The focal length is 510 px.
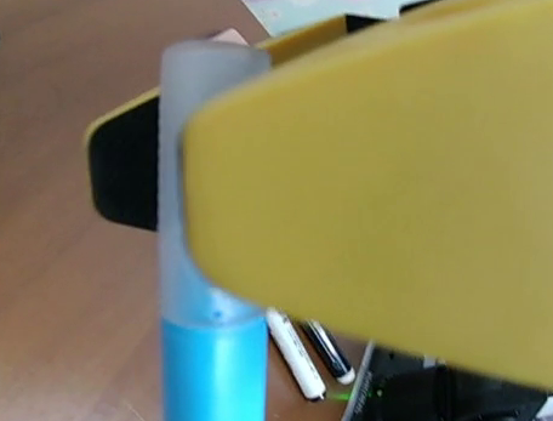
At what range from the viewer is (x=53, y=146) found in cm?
26.6

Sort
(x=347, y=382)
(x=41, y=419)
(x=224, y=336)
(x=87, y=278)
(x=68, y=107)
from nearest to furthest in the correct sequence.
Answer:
(x=224, y=336), (x=41, y=419), (x=87, y=278), (x=68, y=107), (x=347, y=382)

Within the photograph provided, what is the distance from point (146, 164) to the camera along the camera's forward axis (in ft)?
0.257

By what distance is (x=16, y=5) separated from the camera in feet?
0.917

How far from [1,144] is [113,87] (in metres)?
0.098

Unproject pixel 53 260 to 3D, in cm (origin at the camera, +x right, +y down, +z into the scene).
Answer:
(-11.2, 2.5, 24.1)

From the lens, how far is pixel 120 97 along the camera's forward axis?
12.62 inches

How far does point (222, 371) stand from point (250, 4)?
0.579 metres

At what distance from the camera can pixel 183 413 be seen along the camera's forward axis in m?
0.063

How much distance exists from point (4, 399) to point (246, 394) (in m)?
0.183

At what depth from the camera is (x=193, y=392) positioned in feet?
0.204

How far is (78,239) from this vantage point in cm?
25.7

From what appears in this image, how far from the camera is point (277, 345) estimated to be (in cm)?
33.9

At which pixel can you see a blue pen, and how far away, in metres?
[212, 404], 0.062 metres

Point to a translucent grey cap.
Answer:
(174,186)

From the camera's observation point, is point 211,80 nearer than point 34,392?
Yes

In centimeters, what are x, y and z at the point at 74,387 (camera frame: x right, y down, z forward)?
(-9.5, 8.6, 22.1)

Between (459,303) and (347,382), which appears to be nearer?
(459,303)

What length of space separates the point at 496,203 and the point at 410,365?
1.435 ft
